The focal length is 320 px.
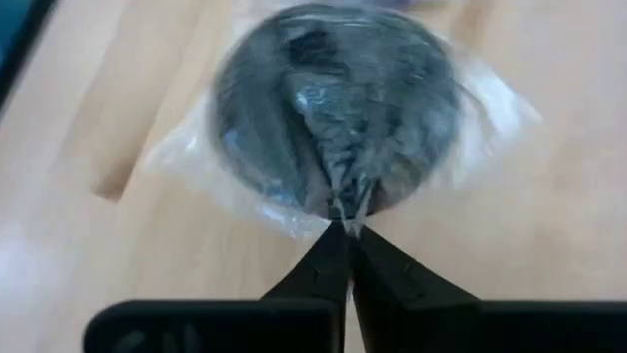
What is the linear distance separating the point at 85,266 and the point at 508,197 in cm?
19.6

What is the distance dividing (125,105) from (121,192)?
0.148 feet

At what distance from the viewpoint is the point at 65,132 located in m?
0.168

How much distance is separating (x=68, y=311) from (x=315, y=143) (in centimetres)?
14.4

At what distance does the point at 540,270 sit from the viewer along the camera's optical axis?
128 millimetres

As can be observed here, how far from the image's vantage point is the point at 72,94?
0.171 metres

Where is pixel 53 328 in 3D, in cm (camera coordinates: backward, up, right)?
(-15.1, -7.2, -12.4)

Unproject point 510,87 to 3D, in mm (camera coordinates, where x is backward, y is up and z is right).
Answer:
(-142, 40, 88)

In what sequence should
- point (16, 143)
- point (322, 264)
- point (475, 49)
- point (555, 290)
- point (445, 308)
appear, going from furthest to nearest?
point (16, 143), point (475, 49), point (555, 290), point (322, 264), point (445, 308)

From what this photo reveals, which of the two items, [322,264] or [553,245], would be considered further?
[553,245]

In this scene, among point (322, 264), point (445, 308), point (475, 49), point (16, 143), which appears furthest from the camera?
point (16, 143)

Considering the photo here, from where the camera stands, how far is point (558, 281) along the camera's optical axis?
0.127 m

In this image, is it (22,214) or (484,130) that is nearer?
(484,130)

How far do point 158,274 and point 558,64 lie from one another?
205 mm

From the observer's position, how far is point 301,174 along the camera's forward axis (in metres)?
0.119

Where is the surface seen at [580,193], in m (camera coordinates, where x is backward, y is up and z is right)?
(-0.131, -0.007, 0.110)

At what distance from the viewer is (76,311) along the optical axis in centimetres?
15.1

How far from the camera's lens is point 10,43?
181mm

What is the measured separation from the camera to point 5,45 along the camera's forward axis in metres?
0.182

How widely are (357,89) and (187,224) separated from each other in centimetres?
9.8

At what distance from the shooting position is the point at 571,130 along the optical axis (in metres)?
0.136

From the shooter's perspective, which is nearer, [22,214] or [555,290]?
[555,290]
